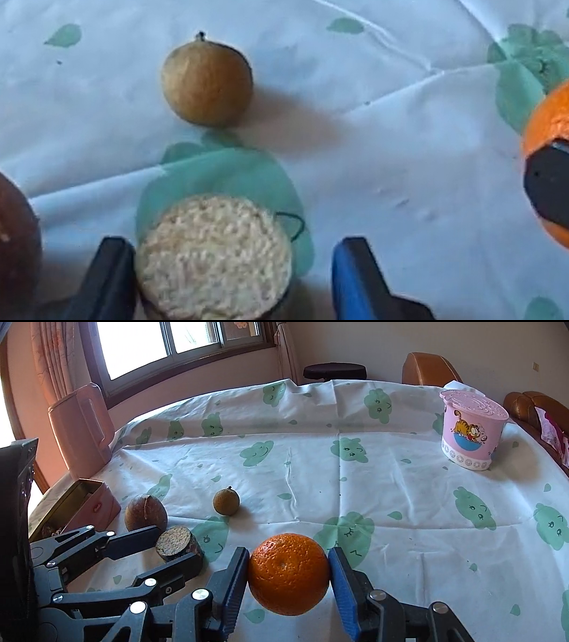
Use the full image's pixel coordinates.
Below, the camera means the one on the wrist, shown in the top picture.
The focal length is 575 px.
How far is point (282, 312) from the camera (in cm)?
11.2
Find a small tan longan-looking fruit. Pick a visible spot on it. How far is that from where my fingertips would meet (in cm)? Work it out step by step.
Where the fingertips would meet: pixel (231, 257), depth ≈ 13.1 cm
Small tan longan-looking fruit: pixel (207, 82), depth ≈ 16.1 cm
Forward = object depth - fingertip depth = 16.1 - 13.1 = 3.0 cm
Right of the fingertips ≈ -0.7 cm
Down from the fingertips ≈ -4.2 cm
Total distance = √(forward² + right² + down²) = √(3.0² + (-0.7)² + (-4.2)²) = 5.2 cm
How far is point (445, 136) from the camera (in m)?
0.165
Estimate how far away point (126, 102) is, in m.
0.180
